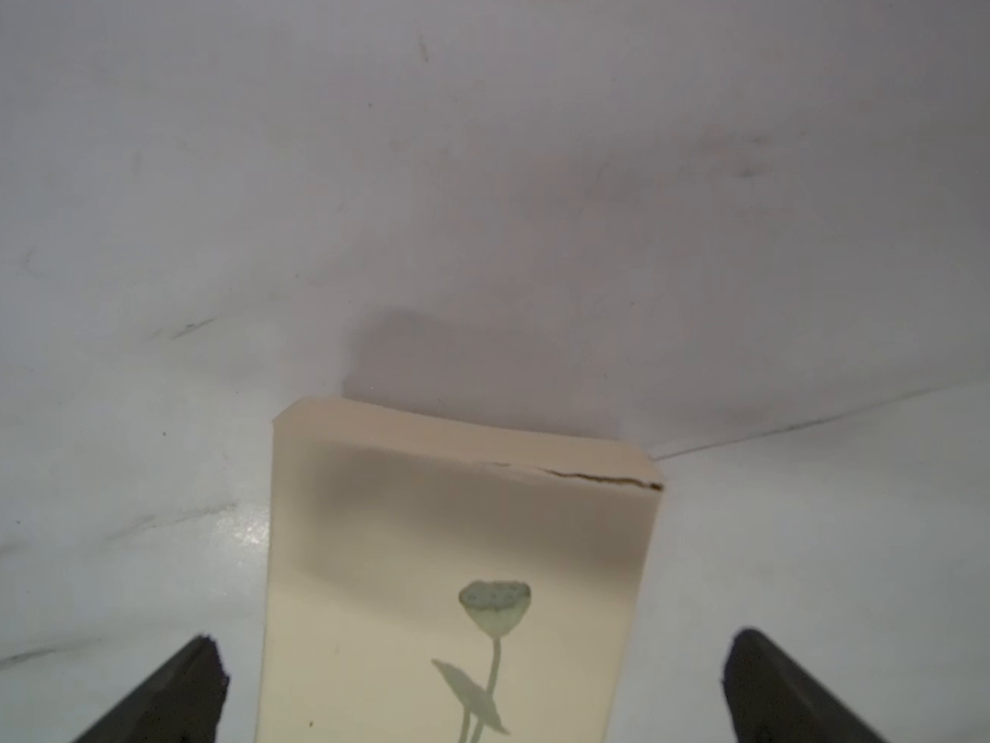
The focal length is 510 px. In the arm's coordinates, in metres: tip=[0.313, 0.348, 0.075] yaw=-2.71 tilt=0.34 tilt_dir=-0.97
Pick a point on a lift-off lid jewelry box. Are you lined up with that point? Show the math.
Lift-off lid jewelry box: at (449, 620)
Where the gripper would land: (478, 613)
Offset right in the picture ~ -0.008 m
Offset up in the picture ~ -0.002 m
Picture right, in the arm's axes = (cos(yaw), sin(yaw)) = (cos(-2.71), sin(-2.71)) = (-0.908, -0.418)
Picture up, in the arm's axes = (-sin(yaw), cos(yaw)) = (0.418, -0.908)
Move = offset right * picture right + offset up * picture up = -0.008 * (-0.908, -0.418) + (-0.002) * (0.418, -0.908) = (0.006, 0.005) m
Goal = tip + move = (0.313, 0.348) + (0.006, 0.005) = (0.319, 0.353) m
Distance to move = sqrt(0.006**2 + 0.005**2) = 0.008 m
Lined up (within 0.02 m)? 0.008 < 0.02, so yes
